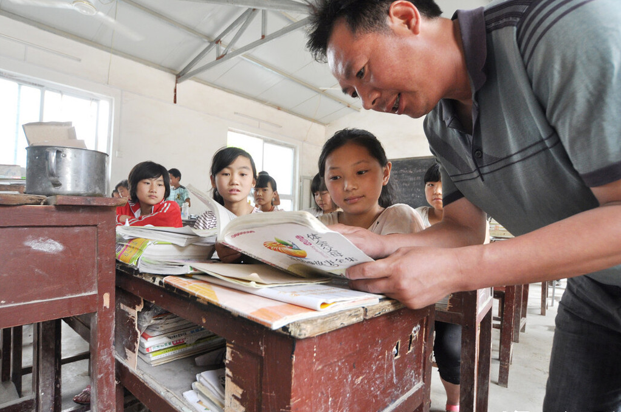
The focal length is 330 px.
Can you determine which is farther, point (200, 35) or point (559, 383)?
point (200, 35)

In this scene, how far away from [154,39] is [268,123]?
2946 mm

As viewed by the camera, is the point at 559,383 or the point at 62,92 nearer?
the point at 559,383

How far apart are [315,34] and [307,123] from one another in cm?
786

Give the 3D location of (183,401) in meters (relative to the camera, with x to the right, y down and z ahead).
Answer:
(-0.27, 0.42, 0.70)

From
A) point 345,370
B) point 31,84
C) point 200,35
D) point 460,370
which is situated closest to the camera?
point 345,370

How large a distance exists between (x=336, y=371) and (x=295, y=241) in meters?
0.22

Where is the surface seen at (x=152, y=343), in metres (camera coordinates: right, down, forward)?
(-0.42, 0.36, 0.86)

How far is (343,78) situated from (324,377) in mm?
586

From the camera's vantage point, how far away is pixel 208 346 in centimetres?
97

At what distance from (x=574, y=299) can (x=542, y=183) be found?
44 cm

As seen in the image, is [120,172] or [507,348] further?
[120,172]

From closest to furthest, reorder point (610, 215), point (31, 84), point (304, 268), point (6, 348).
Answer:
1. point (610, 215)
2. point (304, 268)
3. point (6, 348)
4. point (31, 84)

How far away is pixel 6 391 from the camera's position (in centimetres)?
176

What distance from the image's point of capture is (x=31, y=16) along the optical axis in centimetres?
415

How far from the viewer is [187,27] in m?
4.91

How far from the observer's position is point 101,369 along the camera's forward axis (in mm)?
869

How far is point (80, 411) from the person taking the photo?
1412 mm

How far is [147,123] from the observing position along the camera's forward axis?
5356 mm

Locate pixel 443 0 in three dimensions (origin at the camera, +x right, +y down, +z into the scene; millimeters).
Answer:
(1796, -2795, 4556)

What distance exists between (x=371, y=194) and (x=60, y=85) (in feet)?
17.1

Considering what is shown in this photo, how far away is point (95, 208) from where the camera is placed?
2.74 feet

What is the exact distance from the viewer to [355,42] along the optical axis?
663 millimetres
